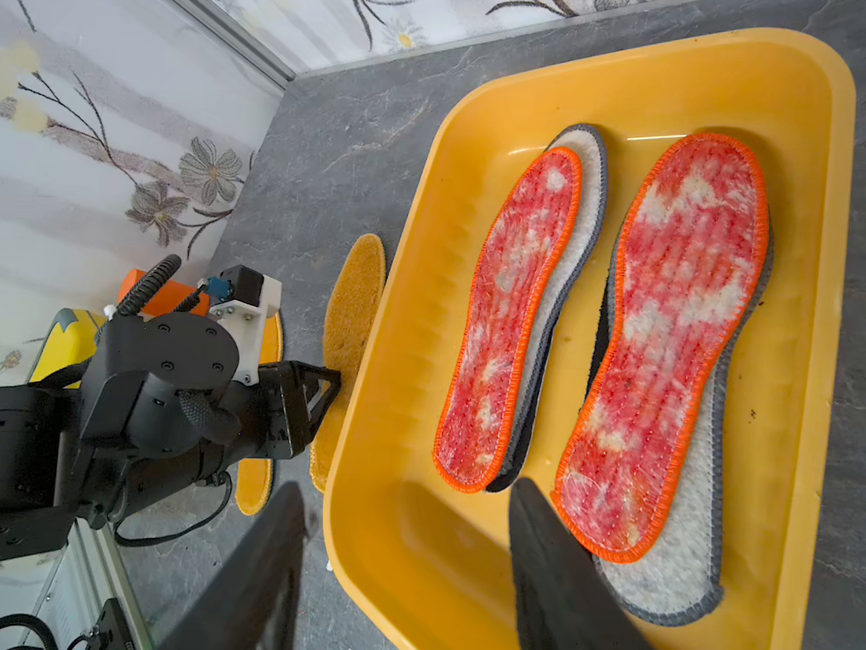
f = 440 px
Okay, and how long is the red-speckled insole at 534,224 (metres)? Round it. approximately 0.24m
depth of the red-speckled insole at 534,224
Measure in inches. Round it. approximately 13in
